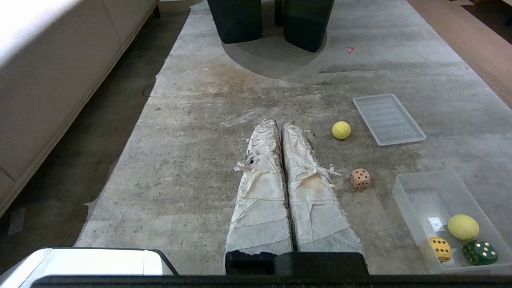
Is the breadth of the beige-pink die located at (360, 178) smaller than 1in? Write 1 for yes and 0 for no.
=> 0
Estimate how far from the lens the ribbed translucent lid located at (388, 119) is. Give it in inches. Tell me briefly.
=> It's 40.1in away.
Identify the one closer to the camera: the yellow die located at (440, 248) or the loose tennis ball located at (341, 129). Tell me briefly.
=> The yellow die is closest.
What's the range from the camera to the dark green die located at (480, 252) (inches)? Tell me briefly.
=> It's 24.9in away.
